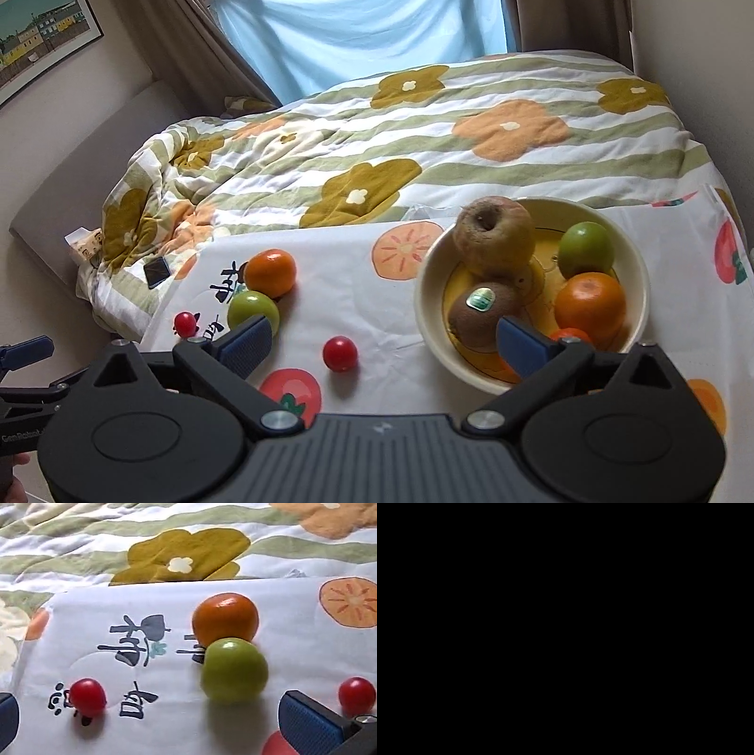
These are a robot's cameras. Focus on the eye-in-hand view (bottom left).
I want to know how far the flowered quilt at 210,509 is from the camera. Answer in mm. Return JSON.
Answer:
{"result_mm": 946}
Jaw opening for the small red tomato at 88,698 (mm)? Return JSON.
Answer:
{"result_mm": 35}
What depth does the camera see the tabletop at 297,652 at (mm)? Return JSON.
Answer:
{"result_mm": 369}
Along the viewing direction, how far away is the green apple at 232,670 (mm)? Return JSON.
Answer:
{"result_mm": 314}
How far is the orange at 224,618 from me, looking through this camera (mm)? Return JSON.
Answer:
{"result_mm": 358}
